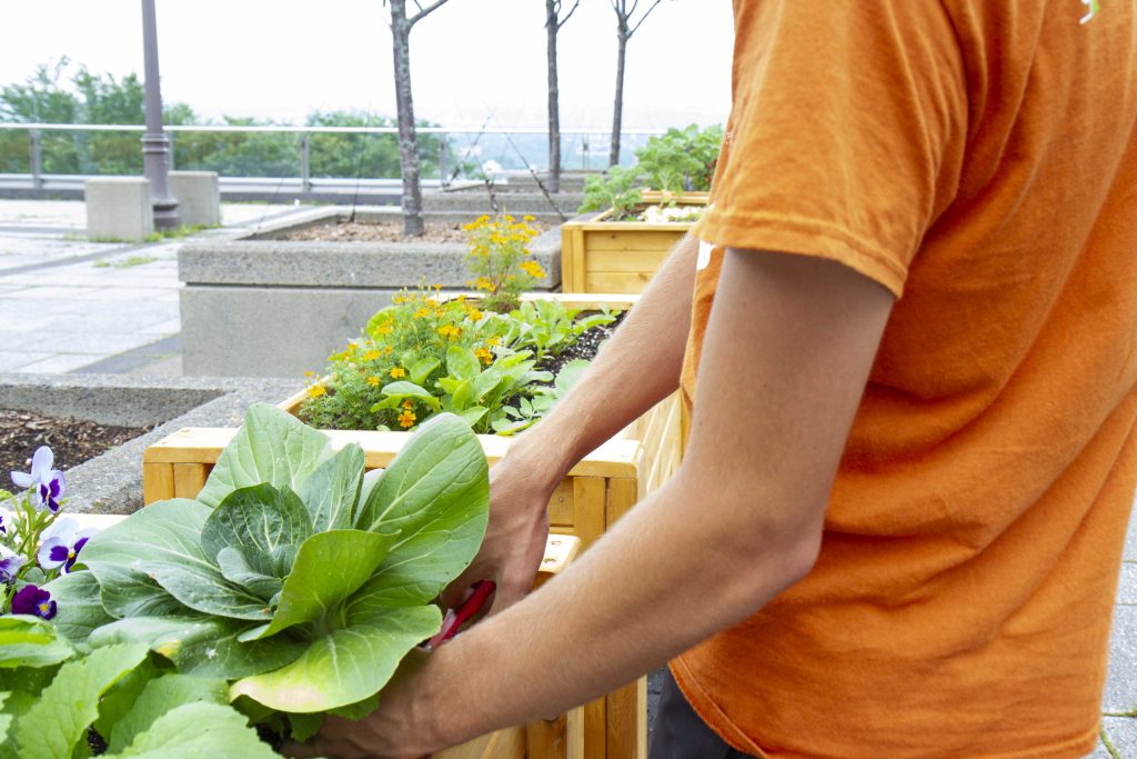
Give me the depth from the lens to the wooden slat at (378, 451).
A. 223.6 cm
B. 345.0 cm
A.
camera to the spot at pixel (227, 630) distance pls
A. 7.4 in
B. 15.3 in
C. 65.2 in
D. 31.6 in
C.
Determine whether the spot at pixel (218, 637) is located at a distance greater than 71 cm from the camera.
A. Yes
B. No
A.
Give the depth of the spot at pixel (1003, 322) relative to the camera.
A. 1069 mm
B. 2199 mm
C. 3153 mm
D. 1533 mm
D.
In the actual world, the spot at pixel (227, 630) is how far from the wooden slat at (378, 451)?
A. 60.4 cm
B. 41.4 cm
A.
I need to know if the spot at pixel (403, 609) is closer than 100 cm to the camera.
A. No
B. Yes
A.
